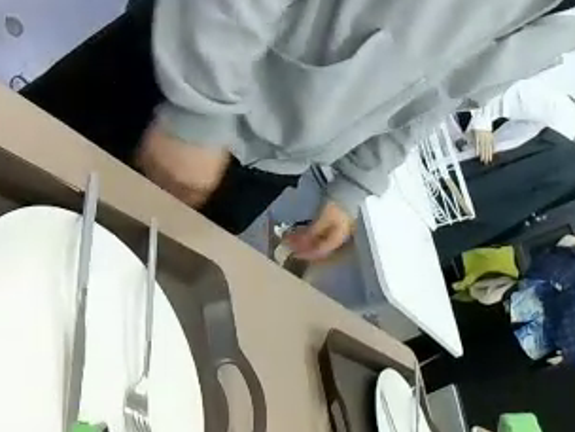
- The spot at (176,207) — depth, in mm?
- Its depth is about 702 millimeters.
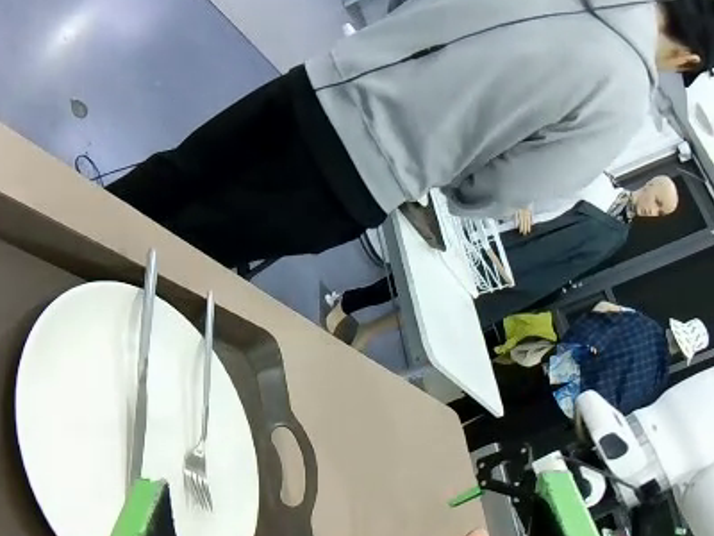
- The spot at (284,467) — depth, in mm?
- Its depth is about 646 millimeters.
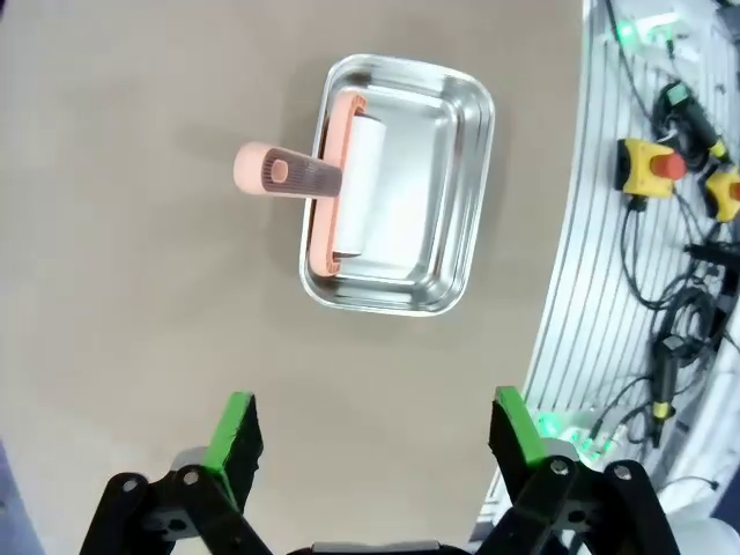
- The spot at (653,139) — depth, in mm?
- Its depth is about 529 millimeters.
